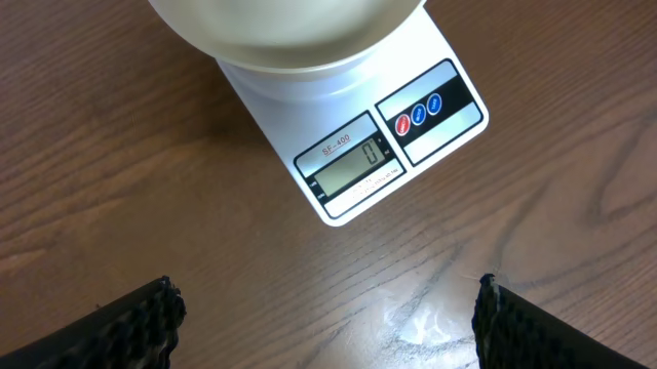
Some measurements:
How far in front of the tool tip does the scale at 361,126 sit along the approach axis, ignoring sideways offset (mm)?
Answer: Approx. 170 millimetres
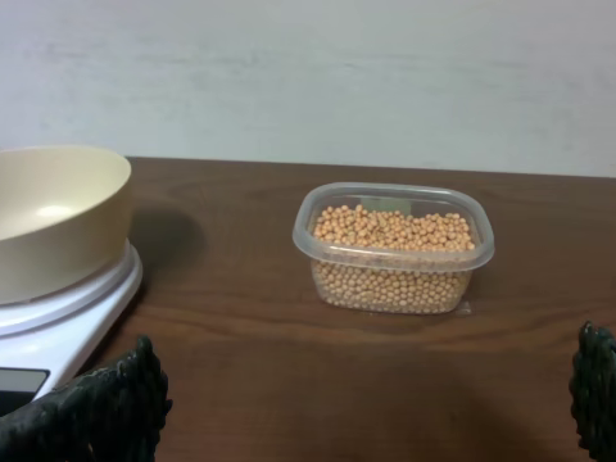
How far in front of the tool tip does the bowl at 42,198 sit along the approach axis, ignoring sideways offset (mm)?
Answer: Approx. 276 millimetres
